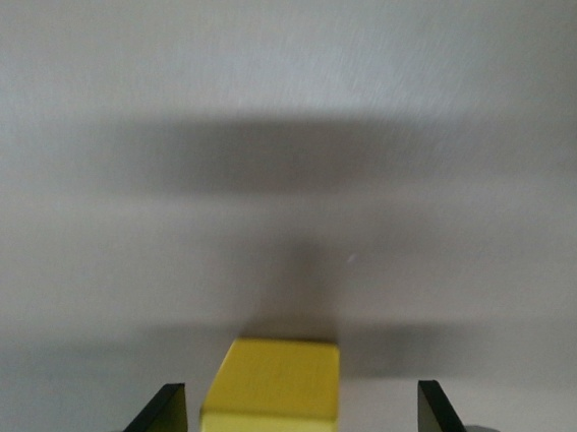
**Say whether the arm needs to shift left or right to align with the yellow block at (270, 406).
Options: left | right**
left

